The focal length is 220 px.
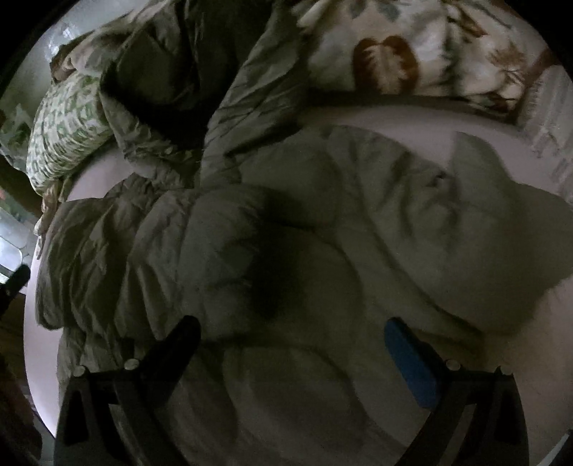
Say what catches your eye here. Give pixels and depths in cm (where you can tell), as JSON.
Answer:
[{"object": "striped headboard cushion", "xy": [551, 143]}, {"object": "jacket", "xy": [304, 269], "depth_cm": 17.7}, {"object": "leaf-print quilt", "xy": [412, 53]}]

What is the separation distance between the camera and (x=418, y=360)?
0.073 metres

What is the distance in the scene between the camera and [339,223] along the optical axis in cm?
18.9

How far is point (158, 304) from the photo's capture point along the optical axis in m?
0.178

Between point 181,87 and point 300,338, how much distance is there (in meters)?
0.342

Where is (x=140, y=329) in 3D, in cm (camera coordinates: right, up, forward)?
(-14.7, -7.8, 16.8)

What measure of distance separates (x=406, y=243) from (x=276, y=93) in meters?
0.209

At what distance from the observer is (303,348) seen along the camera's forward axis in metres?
0.154

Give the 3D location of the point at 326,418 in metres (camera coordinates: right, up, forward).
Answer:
(0.027, -0.125, 0.128)

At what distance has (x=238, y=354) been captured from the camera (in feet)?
0.512

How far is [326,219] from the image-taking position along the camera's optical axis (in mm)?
192

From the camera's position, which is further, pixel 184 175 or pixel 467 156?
pixel 184 175

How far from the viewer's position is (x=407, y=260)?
0.157 metres

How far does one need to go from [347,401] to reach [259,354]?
3.05 inches

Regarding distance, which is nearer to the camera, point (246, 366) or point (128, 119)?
point (246, 366)

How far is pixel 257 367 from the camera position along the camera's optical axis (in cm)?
15.0

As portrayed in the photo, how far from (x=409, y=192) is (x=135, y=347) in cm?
30.0
